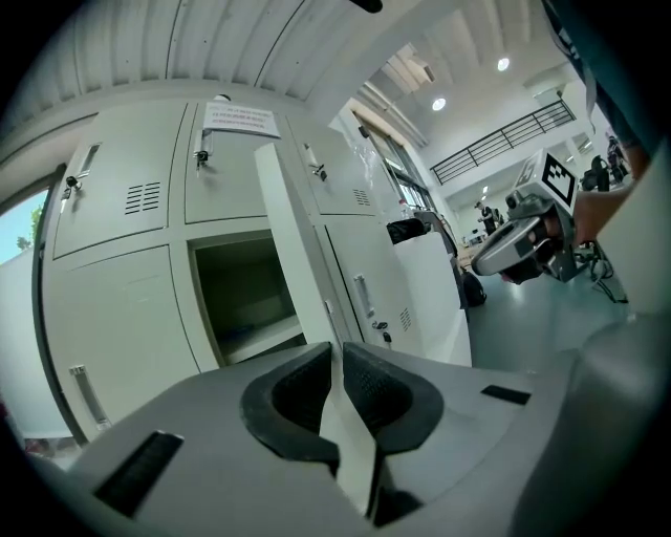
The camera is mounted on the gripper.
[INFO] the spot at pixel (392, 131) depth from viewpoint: 403.5 centimeters
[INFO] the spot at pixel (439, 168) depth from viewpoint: 486.7 centimeters
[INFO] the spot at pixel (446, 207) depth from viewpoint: 469.1 centimeters
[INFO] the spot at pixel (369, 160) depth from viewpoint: 88.1 centimeters
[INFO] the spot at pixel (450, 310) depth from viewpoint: 74.5 centimeters
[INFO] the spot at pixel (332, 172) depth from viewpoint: 48.7 centimeters
